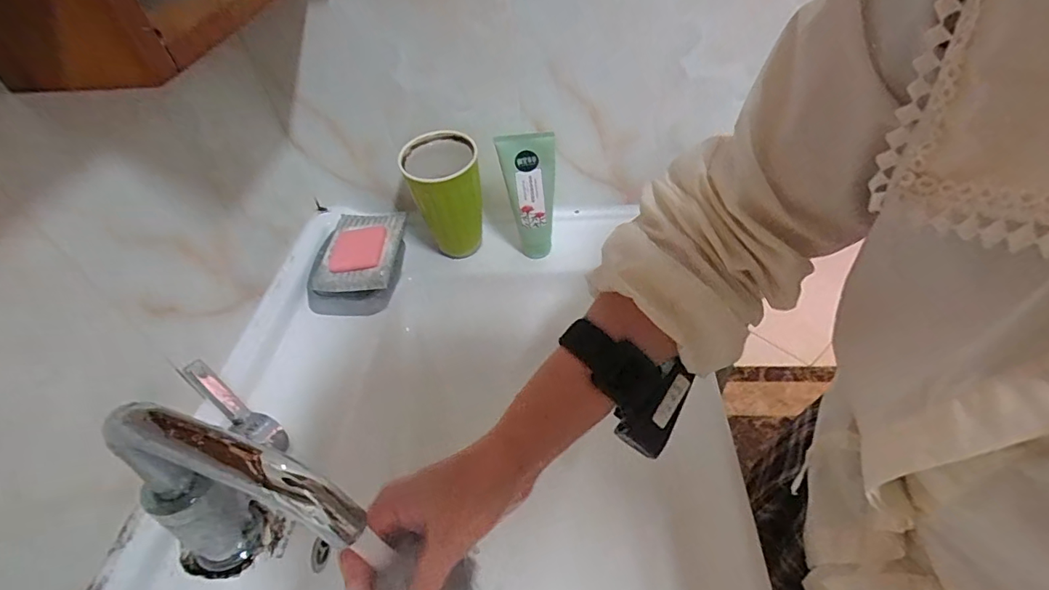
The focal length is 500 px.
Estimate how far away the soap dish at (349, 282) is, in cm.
58.1
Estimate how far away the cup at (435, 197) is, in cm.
56.1
